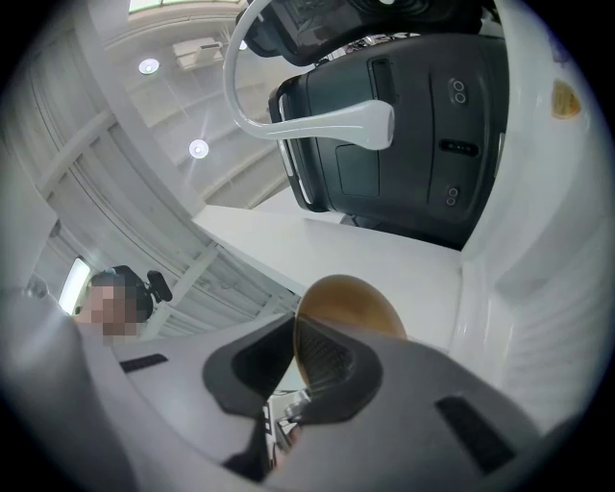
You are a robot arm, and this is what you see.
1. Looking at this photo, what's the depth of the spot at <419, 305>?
23.6 cm or so.
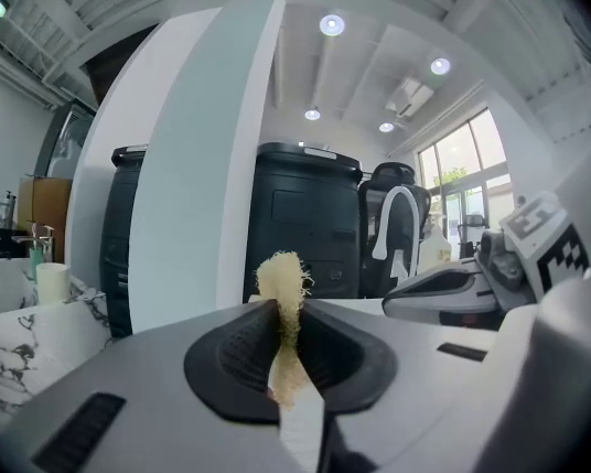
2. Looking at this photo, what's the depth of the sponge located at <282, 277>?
10.2 cm or so.
